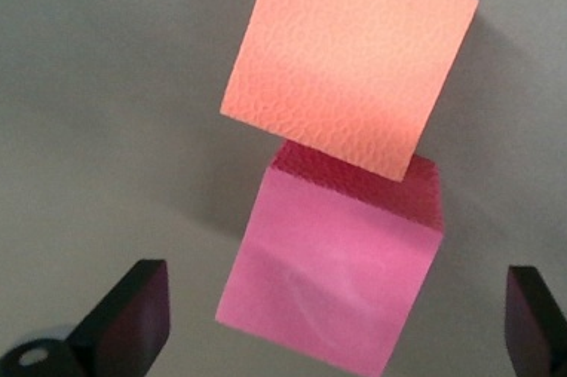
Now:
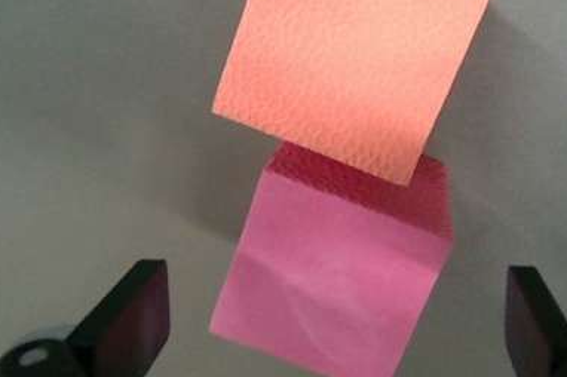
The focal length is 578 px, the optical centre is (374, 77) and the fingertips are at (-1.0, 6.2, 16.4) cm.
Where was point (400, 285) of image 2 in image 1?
[395, 276]
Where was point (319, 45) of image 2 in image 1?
[320, 51]
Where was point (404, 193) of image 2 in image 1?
[398, 189]
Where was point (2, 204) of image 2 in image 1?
[9, 203]
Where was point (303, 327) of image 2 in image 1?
[304, 315]
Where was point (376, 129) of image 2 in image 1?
[372, 129]
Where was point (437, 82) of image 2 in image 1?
[428, 85]
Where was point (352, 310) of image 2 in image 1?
[350, 299]
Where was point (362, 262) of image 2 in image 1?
[360, 254]
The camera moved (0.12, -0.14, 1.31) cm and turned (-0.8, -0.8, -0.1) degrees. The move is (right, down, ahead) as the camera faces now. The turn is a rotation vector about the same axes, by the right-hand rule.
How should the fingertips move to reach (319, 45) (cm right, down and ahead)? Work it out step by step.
Same point in image 1: (320, 51)
Lens distortion: small
Without the rotation = (320, 51) rotated by (0.8, 0.8, 0.1) degrees = (328, 43)
Parallax in x = 328 − 319 = 9 px, too small to triangulate
Estimated depth ≈ 15.5 cm
Right of the camera = (x − centre x) × depth / focal length = (319 − 374) × 15.5 / 578 = -1.5 cm
Down from the camera = (y − centre y) × depth / focal length = (45 − 77) × 15.5 / 578 = -0.9 cm
From the fingertips = (right, down, depth) − fingertips = (-1.5, -0.9, 15.5) − (-1.0, 6.2, 16.4) = (-0.5, -7.1, -0.9) cm
Between the fingers? no
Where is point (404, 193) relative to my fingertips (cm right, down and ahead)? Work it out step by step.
Same point in image 1: (398, 189)
Lens distortion: small
Without the rotation = (398, 189) rotated by (0.8, 0.8, 0.1) degrees = (406, 181)
Parallax in y = 181 − 193 = -12 px
Pixels from centre = 181 − 77 = 104 px
Depth = (focal length × move down − pixels from centre × move ahead) / parallax = (578 × (-0.14) − 104 × 1.31) / (-12) = (-80.92 − 136.24) / (-12) = -217.16 / (-12) = 18.1 cm
Right of the camera = (x − centre x) × depth / focal length = (404 − 374) × 18.1 / 578 = 0.9 cm
Down from the camera = (y − centre y) × depth / focal length = (193 − 77) × 18.1 / 578 = 3.6 cm
From the fingertips = (right, down, depth) − fingertips = (0.9, 3.6, 18.1) − (-1.0, 6.2, 16.4) = (1.9, -2.6, 1.7) cm
Between the fingers? no
